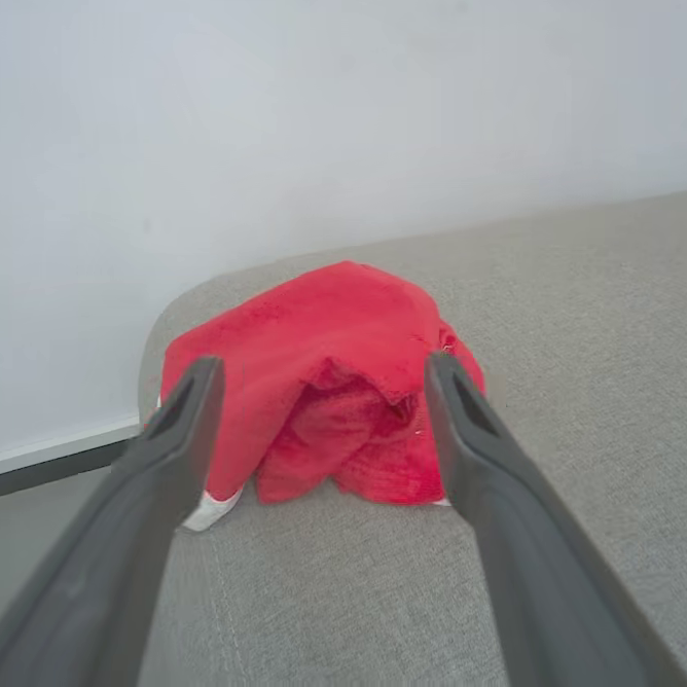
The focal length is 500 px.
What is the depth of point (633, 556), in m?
0.251
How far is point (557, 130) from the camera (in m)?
0.642
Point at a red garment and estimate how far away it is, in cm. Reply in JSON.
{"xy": [325, 344], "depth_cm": 24.4}
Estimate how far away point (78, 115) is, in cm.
48.2
